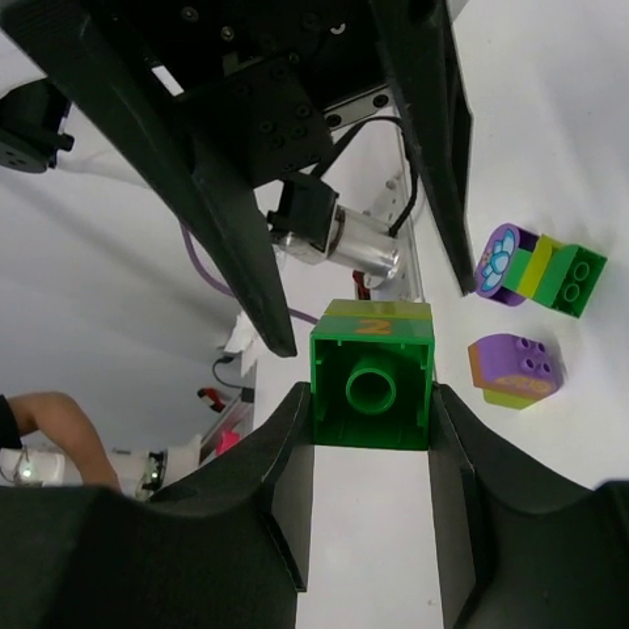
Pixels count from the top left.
[request] If the wrist camera were aimed at the green lego at [371, 347], which way should it pan to aim at the green end brick at [575, 267], left or right?
[reply] Right.
[request] If the robot pushed the green end brick at [575, 267] sideways toward the green lego at [371, 347], would it push to the right or left, as seen by the camera?
[reply] Left.
